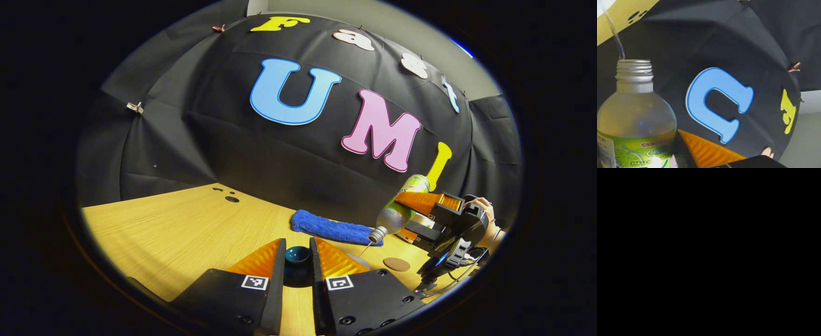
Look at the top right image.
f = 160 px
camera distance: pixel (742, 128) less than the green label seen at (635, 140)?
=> no
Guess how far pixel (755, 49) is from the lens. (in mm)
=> 625mm
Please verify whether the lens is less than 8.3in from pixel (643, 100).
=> yes
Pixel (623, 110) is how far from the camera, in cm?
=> 9.9cm
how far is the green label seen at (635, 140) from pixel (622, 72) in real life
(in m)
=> 0.056m
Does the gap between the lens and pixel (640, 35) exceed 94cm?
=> no
